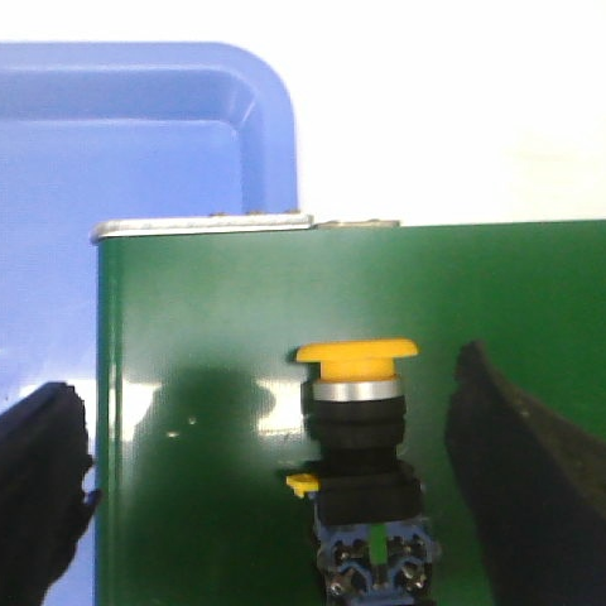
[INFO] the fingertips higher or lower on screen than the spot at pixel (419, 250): lower
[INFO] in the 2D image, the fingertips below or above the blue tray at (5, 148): below
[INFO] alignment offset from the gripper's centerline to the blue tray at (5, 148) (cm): left: 11.6 and up: 2.8
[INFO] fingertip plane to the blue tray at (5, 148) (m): 0.188
